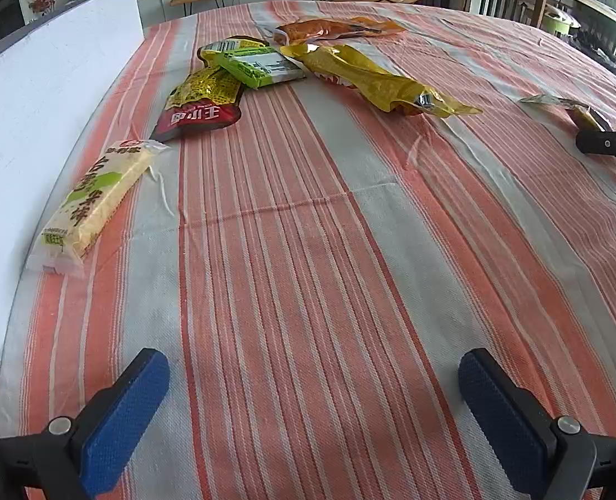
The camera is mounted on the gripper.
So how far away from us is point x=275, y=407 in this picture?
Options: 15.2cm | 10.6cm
10.6cm
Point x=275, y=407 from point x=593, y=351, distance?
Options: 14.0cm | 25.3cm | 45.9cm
14.0cm
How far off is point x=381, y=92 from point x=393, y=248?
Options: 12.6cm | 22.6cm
12.6cm
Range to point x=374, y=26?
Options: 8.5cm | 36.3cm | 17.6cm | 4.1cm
36.3cm
